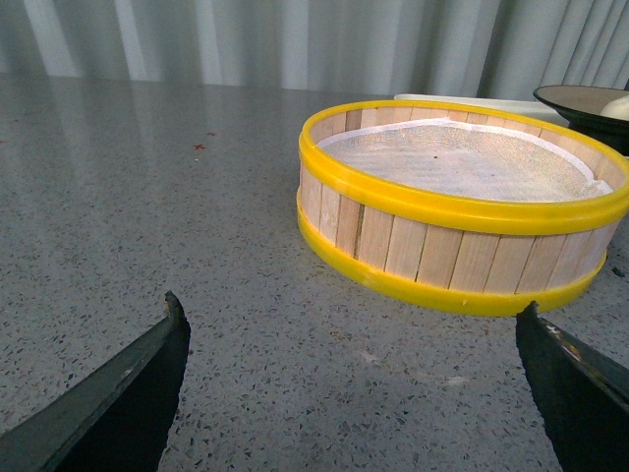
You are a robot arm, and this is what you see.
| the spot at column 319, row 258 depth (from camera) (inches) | 10.1 |
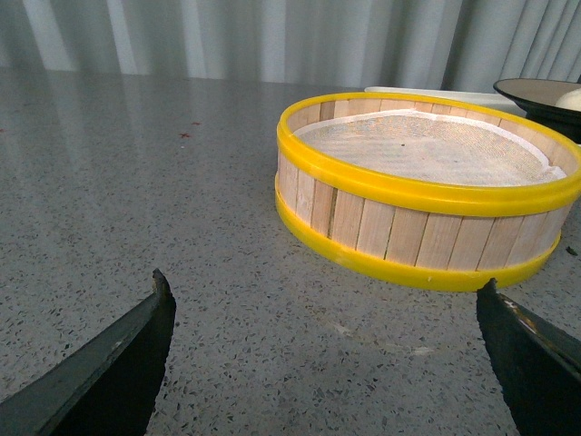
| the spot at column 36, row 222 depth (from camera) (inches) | 10.2 |
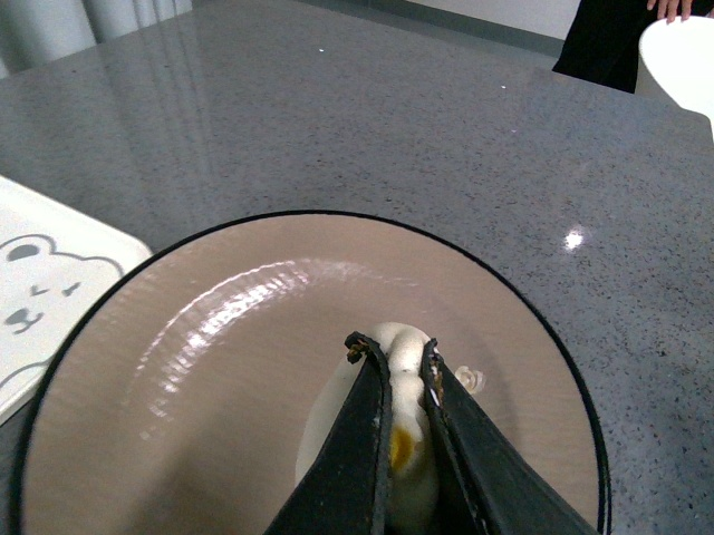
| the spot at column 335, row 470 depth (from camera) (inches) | 2.6 |
